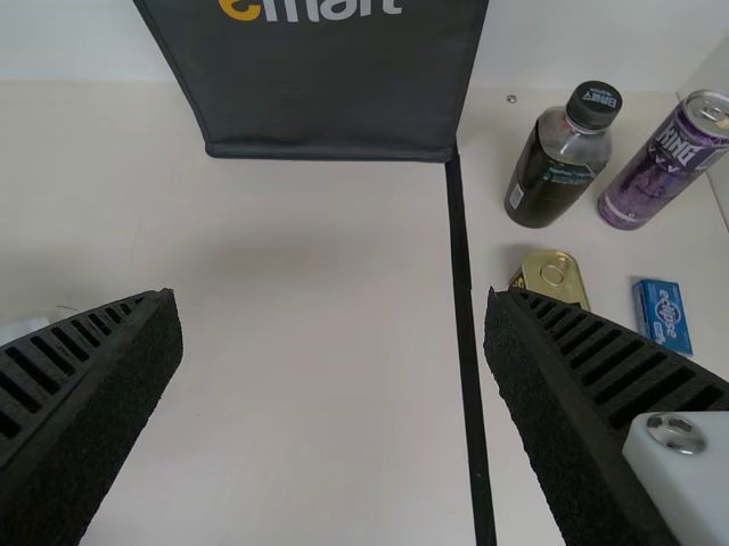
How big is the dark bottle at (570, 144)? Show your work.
Actual size ≈ 16.0 cm
Edge pixels: (529, 226), (602, 82)
Apparent size = √((602 − 529)² + (226 − 82)²) = 161 px
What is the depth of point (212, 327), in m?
0.451
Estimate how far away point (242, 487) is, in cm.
39.1
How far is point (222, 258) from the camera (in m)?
0.484
